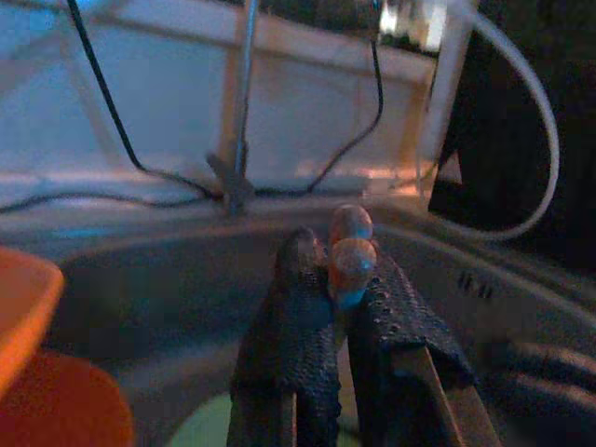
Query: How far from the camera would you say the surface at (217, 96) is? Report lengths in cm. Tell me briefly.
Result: The surface at (217, 96) sits 45.8 cm from the camera.
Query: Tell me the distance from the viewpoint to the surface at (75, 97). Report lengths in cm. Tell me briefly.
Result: The surface at (75, 97) lies at roughly 38.3 cm from the camera.
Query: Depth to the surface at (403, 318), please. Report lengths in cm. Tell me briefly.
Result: The surface at (403, 318) sits 6.4 cm from the camera.
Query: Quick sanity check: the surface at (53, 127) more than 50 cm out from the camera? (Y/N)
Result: N
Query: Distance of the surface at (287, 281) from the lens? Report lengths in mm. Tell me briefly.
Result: Seen from the camera, the surface at (287, 281) lies at a depth of 73 mm.
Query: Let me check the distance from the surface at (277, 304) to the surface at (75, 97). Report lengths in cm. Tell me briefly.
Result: Straight-line distance, the surface at (277, 304) to the surface at (75, 97): 41.5 cm.
